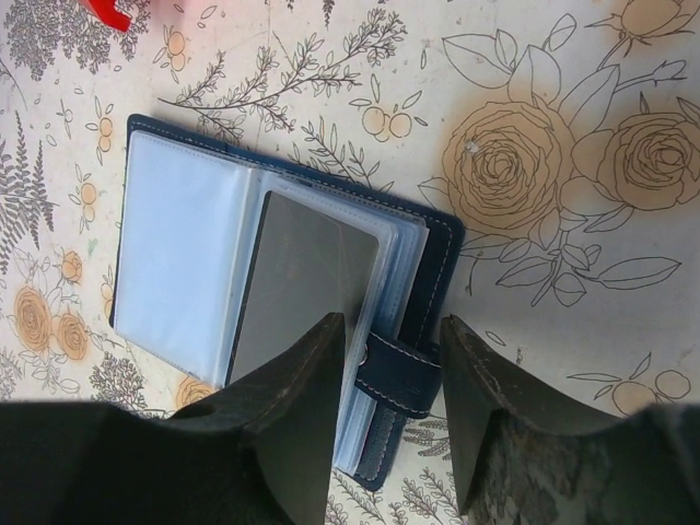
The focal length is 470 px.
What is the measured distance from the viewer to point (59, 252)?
0.275m

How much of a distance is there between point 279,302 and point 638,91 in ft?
0.431

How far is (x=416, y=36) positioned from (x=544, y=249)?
0.262 ft

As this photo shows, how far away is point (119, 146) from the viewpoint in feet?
0.779

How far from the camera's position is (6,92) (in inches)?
11.27

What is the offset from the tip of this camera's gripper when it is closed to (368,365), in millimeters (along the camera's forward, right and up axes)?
(6, -7, -14)

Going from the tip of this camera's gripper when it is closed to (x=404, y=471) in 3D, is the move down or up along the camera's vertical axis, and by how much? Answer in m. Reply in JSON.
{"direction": "down", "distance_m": 0.056}

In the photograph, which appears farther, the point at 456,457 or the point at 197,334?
the point at 197,334

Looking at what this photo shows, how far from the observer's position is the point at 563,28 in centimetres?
12.8

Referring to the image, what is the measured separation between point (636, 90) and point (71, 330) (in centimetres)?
29.2

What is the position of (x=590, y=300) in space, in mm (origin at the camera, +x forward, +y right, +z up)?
(131, 70, -11)

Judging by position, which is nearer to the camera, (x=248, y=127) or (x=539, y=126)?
(x=539, y=126)

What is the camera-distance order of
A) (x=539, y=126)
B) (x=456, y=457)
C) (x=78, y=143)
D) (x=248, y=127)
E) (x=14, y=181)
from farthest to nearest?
1. (x=14, y=181)
2. (x=78, y=143)
3. (x=248, y=127)
4. (x=539, y=126)
5. (x=456, y=457)

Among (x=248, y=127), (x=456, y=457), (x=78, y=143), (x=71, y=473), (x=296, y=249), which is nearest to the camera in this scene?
(x=71, y=473)

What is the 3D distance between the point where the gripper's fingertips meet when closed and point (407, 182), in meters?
0.048

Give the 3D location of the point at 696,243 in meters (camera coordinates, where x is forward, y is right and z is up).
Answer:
(0.116, 0.091, 0.005)

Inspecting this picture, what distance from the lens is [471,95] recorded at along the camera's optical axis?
14.4cm

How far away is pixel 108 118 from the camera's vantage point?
24.0cm

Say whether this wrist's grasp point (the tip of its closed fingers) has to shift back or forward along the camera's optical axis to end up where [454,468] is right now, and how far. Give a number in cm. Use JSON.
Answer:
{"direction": "back", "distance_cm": 3.4}

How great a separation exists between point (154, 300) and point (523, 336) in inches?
6.18

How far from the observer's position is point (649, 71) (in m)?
0.118

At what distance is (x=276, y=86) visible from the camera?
0.184 m

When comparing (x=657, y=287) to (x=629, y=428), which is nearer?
(x=629, y=428)

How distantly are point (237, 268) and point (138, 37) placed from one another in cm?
12.1

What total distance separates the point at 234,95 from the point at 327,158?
5.2 cm

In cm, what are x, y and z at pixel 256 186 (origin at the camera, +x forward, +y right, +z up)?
(18.0, -3.4, 2.8)

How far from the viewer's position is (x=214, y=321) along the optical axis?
19.8cm
